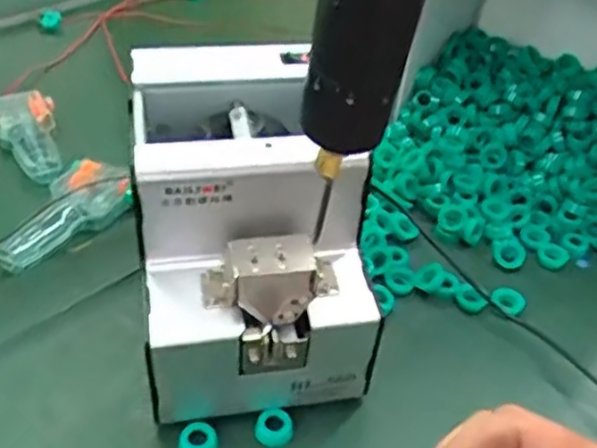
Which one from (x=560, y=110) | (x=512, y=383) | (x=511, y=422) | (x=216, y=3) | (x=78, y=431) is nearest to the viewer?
(x=511, y=422)

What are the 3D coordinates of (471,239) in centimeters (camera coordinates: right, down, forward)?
(13.4, 1.2, 52.8)

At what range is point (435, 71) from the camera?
635 mm

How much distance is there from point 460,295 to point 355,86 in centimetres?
28.0

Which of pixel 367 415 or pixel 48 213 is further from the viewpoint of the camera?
pixel 48 213

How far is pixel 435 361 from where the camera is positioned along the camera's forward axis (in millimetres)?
457

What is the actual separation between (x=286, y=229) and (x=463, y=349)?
15.9 centimetres

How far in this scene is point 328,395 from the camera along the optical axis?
0.405 m

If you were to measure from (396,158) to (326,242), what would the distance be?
8.27 inches

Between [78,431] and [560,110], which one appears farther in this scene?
[560,110]

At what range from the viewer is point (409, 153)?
58.7 centimetres

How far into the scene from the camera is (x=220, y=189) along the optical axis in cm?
35.7

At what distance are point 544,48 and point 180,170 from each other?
0.430 m

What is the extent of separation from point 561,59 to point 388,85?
43.5cm

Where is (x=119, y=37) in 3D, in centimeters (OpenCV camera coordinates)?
(-20.6, -21.4, 79.3)

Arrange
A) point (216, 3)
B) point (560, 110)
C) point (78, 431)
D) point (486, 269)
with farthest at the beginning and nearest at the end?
point (216, 3)
point (560, 110)
point (486, 269)
point (78, 431)

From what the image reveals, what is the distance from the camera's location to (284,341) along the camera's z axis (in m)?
0.368

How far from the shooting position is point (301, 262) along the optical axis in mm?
364

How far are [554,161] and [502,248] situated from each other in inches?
3.87

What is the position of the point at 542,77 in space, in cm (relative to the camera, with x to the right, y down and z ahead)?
(21.5, -13.0, 60.4)

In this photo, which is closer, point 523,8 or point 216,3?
point 523,8

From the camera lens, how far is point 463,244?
20.68 inches

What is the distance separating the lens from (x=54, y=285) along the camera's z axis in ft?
1.597
